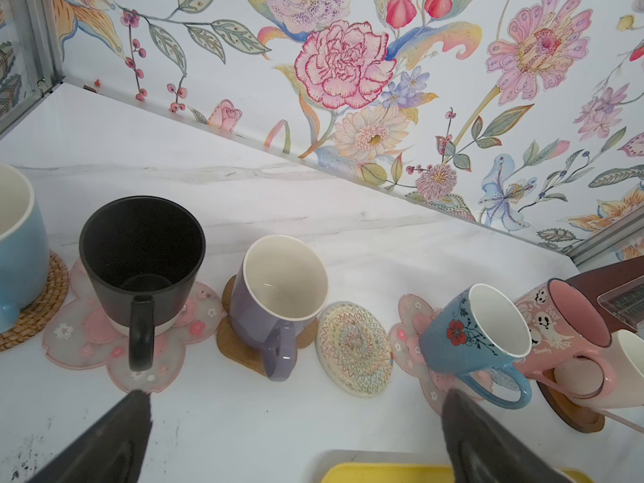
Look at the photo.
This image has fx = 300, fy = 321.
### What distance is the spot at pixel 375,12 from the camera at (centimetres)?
44.6

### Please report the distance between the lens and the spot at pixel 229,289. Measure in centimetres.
34.4

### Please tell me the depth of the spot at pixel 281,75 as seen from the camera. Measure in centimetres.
49.2

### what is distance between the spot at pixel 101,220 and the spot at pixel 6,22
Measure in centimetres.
38.8

